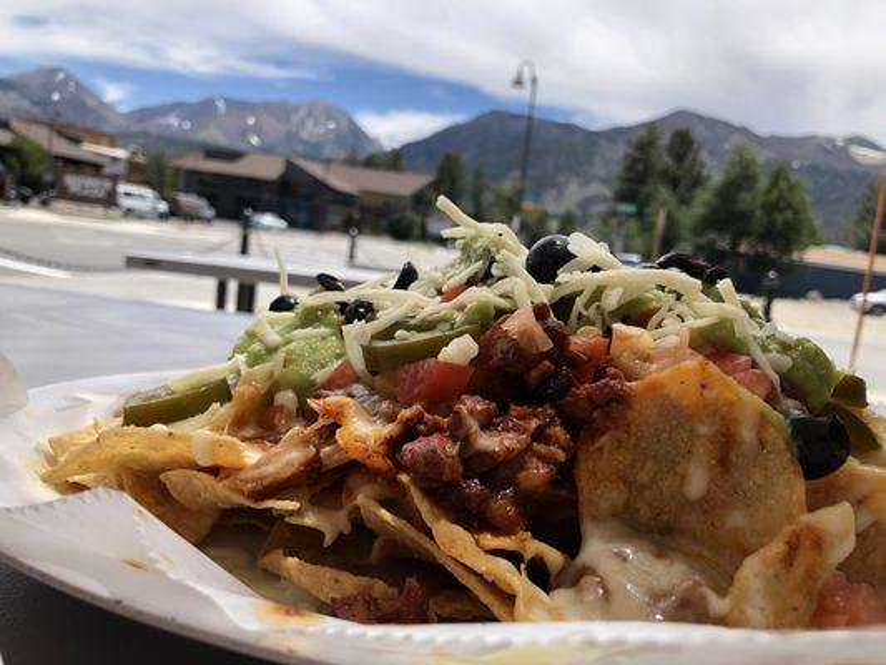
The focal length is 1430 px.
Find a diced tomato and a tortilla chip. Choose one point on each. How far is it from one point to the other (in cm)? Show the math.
Diced tomato: pixel (431, 381), depth ≈ 34.6 cm
Tortilla chip: pixel (692, 466), depth ≈ 32.2 cm
Gap in the image plane ≈ 6.2 cm
Depth gap = 34.6 - 32.2 = 2.4 cm
Straight-line distance = √(gap in the image plane² + depth gap²) = √(6.2² + 2.4²) = 6.6 cm
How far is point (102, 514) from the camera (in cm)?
30.6
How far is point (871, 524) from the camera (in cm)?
32.6
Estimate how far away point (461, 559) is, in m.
0.308
